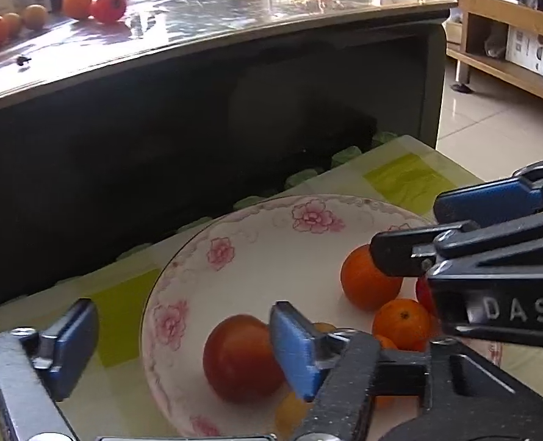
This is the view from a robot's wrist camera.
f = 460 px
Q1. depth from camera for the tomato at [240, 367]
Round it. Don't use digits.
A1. twenty centimetres

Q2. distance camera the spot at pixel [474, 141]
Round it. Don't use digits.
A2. one hundred three centimetres

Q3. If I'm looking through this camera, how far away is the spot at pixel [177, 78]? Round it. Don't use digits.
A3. twenty-five centimetres

